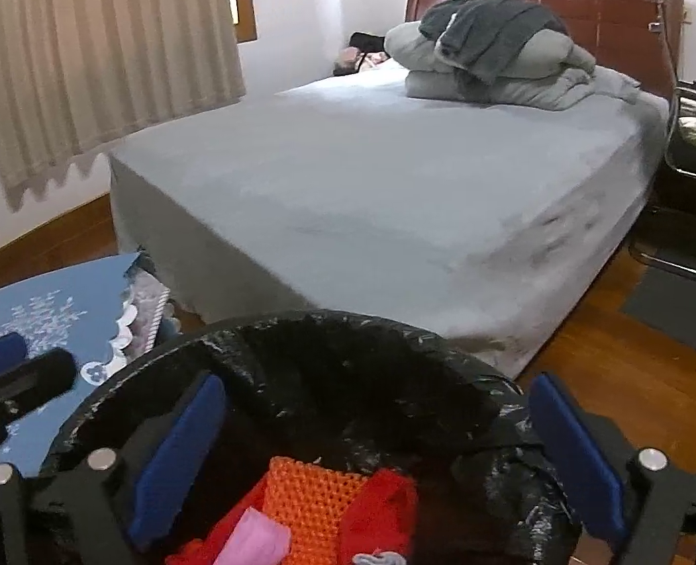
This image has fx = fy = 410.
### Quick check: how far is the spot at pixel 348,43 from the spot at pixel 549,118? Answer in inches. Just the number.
86.6

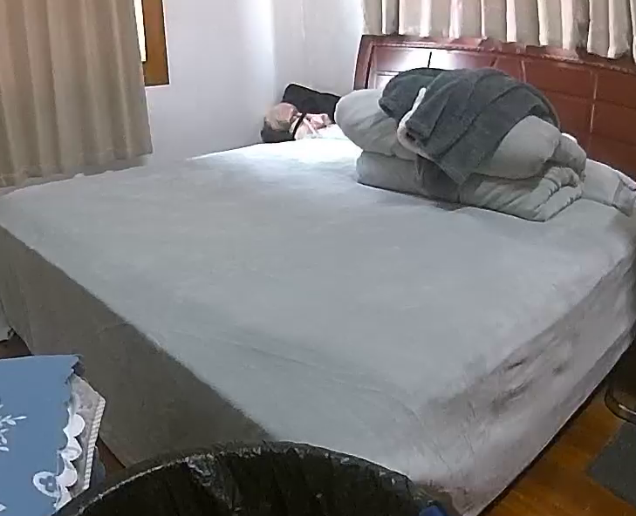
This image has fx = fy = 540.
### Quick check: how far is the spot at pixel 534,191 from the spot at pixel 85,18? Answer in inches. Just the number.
77.9

